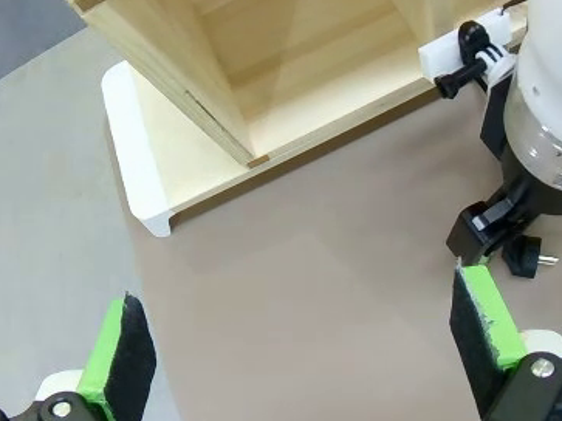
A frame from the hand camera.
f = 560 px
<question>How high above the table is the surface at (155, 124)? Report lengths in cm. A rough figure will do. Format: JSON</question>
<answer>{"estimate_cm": 5}</answer>
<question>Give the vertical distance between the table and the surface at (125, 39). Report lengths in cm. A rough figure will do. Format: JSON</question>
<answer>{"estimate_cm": 29}</answer>
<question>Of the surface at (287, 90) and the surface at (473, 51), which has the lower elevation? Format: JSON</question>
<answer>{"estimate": "surface at (287, 90)"}</answer>
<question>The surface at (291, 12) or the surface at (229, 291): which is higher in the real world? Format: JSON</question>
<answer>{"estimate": "surface at (291, 12)"}</answer>
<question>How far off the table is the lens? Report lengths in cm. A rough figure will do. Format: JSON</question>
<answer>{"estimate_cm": 52}</answer>
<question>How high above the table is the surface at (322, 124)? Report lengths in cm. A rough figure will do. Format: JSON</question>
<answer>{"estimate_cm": 7}</answer>
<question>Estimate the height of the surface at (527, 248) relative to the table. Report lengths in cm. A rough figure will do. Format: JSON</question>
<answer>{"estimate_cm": 3}</answer>
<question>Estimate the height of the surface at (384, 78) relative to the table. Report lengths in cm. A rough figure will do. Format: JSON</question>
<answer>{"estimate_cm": 7}</answer>
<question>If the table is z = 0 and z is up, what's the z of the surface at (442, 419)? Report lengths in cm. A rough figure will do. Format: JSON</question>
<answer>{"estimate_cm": 0}</answer>
